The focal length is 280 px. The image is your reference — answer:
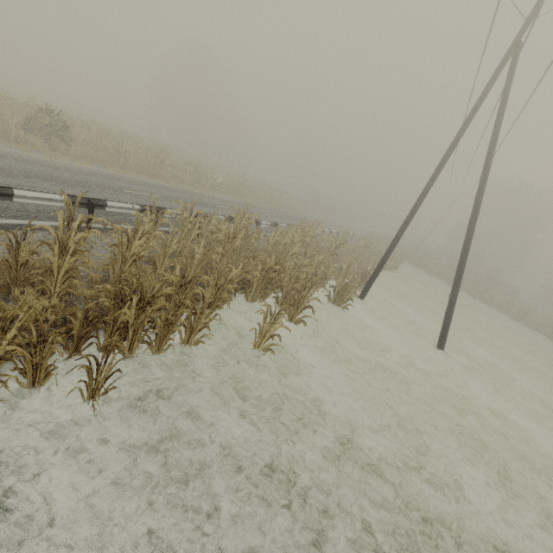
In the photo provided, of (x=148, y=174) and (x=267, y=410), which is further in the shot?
(x=148, y=174)

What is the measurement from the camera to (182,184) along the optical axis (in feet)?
66.8

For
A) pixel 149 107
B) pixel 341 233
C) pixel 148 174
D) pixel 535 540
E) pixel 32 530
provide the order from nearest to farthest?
pixel 32 530, pixel 535 540, pixel 148 174, pixel 341 233, pixel 149 107

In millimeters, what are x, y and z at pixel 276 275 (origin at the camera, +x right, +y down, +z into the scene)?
(13, -39, 8281)

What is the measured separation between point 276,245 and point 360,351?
5.71m

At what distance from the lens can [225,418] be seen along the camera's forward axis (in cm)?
475

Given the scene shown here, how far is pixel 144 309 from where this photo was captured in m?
4.41

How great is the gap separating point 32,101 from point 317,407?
24891 mm

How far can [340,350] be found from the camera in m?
8.62

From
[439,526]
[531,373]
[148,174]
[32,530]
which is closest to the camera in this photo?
[32,530]

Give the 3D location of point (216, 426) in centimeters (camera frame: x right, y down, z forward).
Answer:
(-99, 246, 454)

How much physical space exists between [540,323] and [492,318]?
4.42 meters

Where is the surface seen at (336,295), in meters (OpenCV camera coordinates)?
(2.38, 0.77, 10.96)

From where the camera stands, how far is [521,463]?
282 inches

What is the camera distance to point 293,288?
8586 millimetres

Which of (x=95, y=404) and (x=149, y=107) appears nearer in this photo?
(x=95, y=404)

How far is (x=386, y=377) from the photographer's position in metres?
8.30

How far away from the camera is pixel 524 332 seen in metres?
25.7

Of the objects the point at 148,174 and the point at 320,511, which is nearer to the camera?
the point at 320,511

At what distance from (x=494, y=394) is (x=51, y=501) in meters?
13.2
